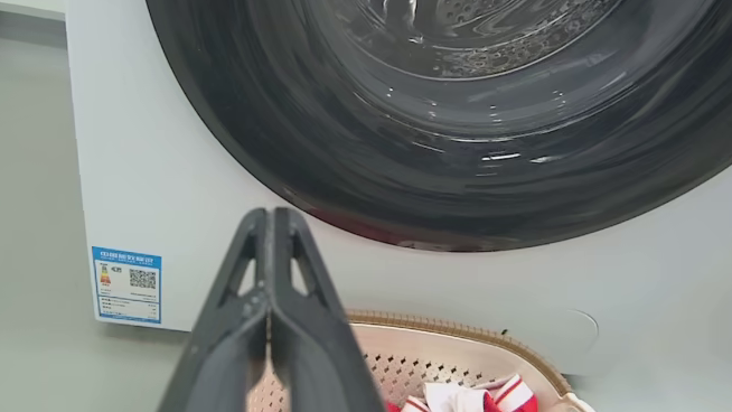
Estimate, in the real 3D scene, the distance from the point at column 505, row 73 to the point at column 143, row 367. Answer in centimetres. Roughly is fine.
48cm.
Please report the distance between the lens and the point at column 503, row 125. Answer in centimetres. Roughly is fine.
46cm.
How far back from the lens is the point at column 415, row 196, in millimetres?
457mm.
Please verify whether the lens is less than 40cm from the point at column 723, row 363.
No.
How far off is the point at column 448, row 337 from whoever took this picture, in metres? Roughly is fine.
0.53m.
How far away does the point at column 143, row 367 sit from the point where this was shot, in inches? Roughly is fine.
23in.
